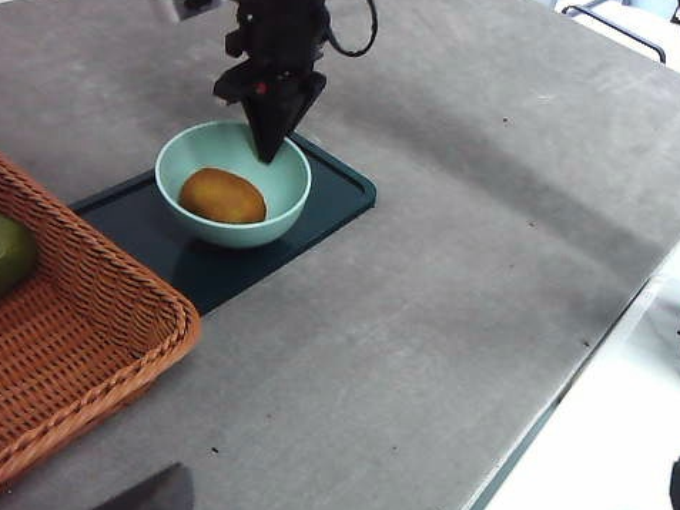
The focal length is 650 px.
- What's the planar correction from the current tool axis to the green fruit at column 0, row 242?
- The gripper should go 298 mm to the left and 34 mm down.
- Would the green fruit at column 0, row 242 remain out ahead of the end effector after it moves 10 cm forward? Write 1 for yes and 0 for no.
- 1
